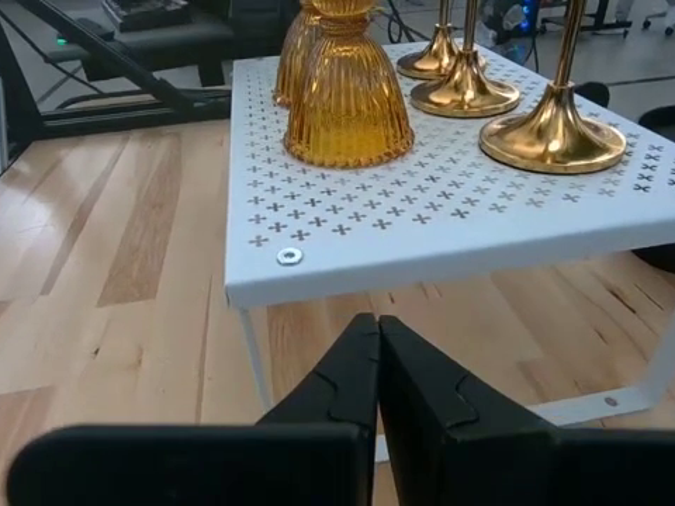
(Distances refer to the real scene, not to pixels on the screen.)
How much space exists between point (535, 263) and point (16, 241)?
47.1cm

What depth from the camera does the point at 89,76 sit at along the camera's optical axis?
34.52 inches

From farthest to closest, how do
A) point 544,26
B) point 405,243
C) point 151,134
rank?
point 544,26
point 151,134
point 405,243

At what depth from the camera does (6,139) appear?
0.597m

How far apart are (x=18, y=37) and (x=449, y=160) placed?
681 millimetres

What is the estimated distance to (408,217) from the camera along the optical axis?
181mm

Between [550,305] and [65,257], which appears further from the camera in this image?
[65,257]

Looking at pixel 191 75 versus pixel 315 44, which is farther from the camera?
pixel 191 75

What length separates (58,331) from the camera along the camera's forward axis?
0.333m

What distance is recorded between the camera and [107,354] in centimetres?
31.1

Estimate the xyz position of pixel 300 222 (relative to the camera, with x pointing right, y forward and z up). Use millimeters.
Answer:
(-15, 181, 12)

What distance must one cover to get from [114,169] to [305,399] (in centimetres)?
57.8

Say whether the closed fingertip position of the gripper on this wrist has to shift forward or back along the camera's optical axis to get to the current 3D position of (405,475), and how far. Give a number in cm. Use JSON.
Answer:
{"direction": "back", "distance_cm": 3.3}

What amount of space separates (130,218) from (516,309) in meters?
0.374

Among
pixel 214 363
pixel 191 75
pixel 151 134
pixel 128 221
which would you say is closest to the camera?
pixel 214 363

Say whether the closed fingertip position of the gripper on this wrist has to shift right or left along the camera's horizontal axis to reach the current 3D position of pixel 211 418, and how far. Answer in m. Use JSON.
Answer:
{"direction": "left", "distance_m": 0.084}

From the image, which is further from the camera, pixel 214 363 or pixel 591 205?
pixel 214 363

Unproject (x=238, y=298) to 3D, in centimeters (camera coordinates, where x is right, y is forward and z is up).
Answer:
(-3.4, 15.7, -1.6)

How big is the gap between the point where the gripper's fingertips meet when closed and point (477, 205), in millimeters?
98

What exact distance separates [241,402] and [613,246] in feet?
0.703

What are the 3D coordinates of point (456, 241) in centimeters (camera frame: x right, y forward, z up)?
(4.3, 16.6, 0.4)

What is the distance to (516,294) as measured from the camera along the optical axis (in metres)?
0.348

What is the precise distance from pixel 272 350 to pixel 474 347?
0.447 feet

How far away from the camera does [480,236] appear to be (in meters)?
0.167

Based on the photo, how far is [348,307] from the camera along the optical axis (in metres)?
0.340

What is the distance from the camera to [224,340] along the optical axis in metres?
0.317

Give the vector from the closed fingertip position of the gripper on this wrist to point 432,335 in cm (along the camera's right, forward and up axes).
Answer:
(5.6, 20.6, -3.8)
